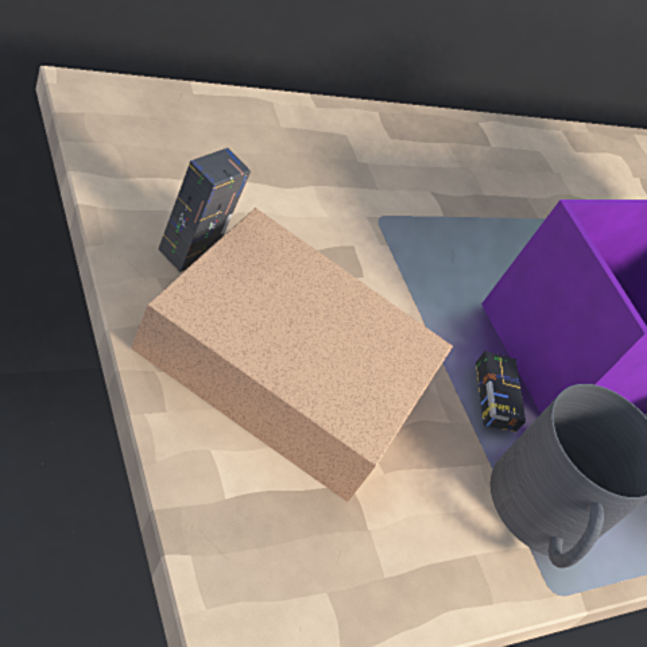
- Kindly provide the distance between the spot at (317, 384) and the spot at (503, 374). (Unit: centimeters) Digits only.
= 20
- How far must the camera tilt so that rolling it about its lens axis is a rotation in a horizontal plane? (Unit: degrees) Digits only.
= 45
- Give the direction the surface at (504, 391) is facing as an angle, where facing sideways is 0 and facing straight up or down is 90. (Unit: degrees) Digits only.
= 90
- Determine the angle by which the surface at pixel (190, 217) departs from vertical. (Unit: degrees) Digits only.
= 0
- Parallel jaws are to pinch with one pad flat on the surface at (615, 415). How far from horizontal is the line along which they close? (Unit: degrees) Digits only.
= 0
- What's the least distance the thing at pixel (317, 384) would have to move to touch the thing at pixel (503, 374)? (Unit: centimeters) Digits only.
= 5
